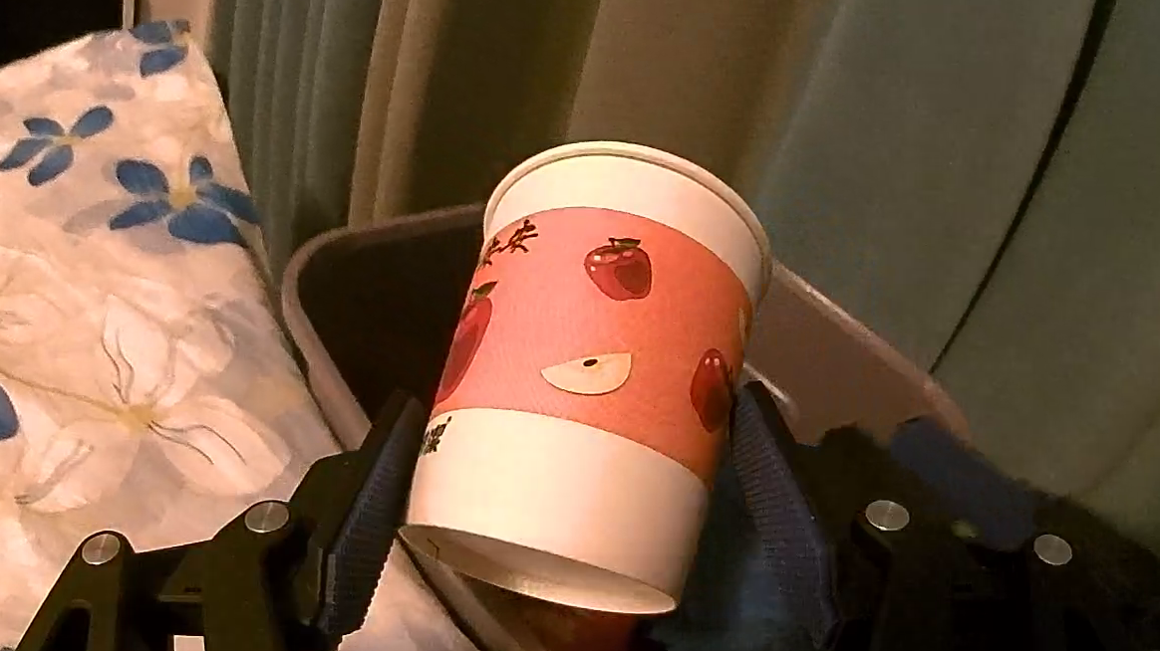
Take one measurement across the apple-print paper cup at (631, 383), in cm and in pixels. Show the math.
Physical size: about 5.2 cm
Opposite edges: (454, 336), (730, 409)
Size in pixels = sqrt((730 - 454)^2 + (409 - 336)^2) = 285 px
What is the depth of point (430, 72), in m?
0.353
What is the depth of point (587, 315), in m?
0.103
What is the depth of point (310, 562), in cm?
6.7
